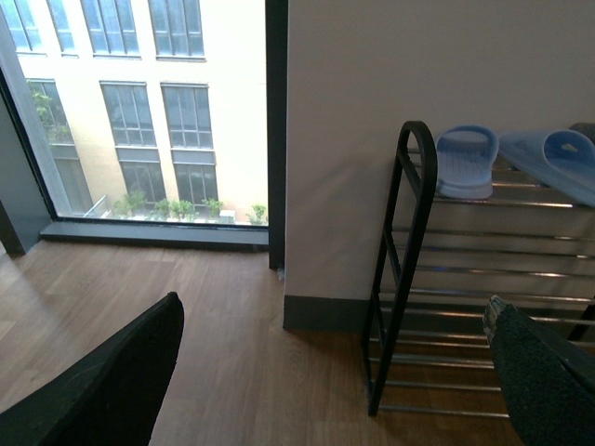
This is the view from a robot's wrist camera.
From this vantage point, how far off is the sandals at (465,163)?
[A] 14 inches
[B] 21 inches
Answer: B
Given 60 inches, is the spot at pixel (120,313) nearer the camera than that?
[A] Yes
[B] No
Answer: A
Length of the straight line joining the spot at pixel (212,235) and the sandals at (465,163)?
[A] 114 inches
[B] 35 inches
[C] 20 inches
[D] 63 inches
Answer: B
